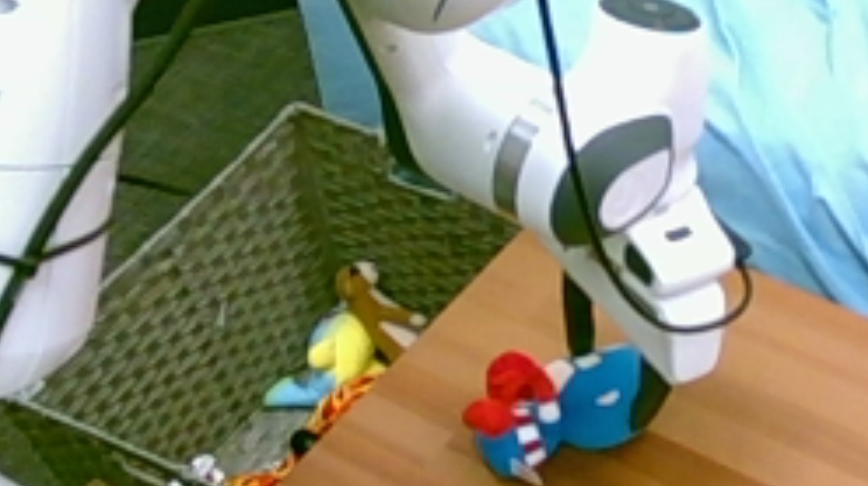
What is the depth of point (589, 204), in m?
0.838
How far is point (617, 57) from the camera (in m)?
0.859
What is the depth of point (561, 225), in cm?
84.5
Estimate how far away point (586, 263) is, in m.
1.054
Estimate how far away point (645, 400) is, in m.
1.066
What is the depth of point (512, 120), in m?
0.850
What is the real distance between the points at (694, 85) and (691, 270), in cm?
12.7
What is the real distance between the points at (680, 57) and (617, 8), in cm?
5.1
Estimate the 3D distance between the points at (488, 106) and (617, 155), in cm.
8.9
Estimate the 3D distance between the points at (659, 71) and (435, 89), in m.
0.140
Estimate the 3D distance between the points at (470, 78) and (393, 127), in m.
0.059
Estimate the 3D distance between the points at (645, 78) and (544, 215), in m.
0.107
